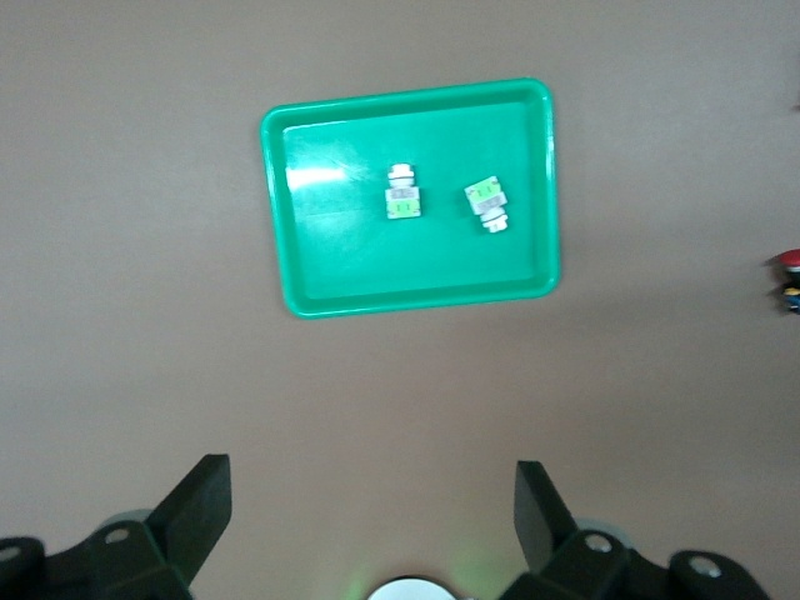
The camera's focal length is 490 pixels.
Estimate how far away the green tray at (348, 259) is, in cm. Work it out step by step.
Real size ≈ 33.7 cm
Edge pixels: (273, 215), (555, 185)
Apparent size = √((555 - 273)² + (215 - 185)²) = 284 px
Depth = focal length · real size / apparent size = 490 · 33.7 / 284 = 58.1 cm
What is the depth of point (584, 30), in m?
0.56
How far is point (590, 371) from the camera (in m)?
0.64
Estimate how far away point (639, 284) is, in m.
0.61
